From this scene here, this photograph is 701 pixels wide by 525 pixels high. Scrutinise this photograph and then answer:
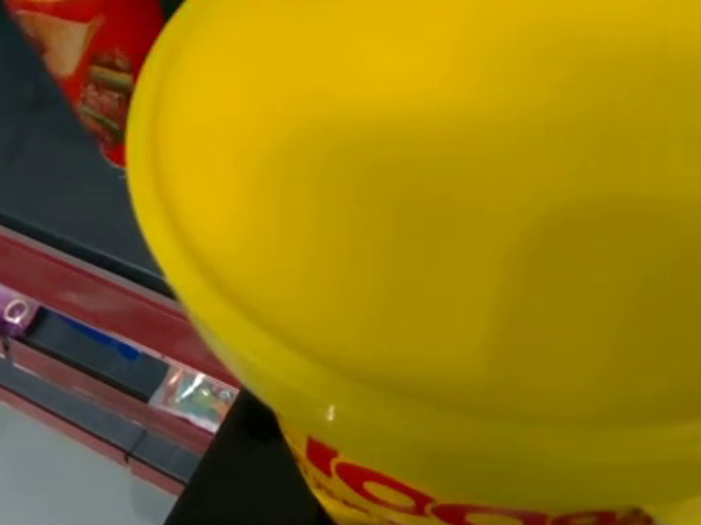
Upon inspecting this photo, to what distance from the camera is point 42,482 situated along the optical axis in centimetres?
129.3

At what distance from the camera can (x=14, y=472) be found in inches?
51.78

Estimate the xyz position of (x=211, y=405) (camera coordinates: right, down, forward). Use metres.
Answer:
(-0.160, 0.169, 0.764)

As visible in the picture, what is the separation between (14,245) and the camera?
1.309ft

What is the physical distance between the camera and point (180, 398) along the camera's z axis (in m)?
0.770

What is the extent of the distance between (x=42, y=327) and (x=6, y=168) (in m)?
0.502

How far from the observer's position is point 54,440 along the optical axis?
1328mm

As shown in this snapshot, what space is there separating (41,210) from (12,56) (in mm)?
165

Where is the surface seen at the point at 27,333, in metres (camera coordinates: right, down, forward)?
(-0.413, 0.093, 0.873)

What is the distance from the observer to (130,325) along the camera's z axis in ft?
1.229

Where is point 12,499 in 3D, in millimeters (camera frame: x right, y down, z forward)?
(-642, 457, 1291)

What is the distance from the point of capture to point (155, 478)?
1.198 meters

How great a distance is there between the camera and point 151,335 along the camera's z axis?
14.44 inches

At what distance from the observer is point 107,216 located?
393 millimetres
